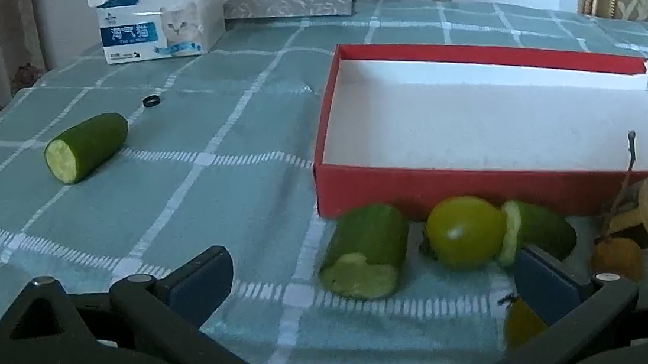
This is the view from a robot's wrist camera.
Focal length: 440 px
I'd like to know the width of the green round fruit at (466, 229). 3.6 cm
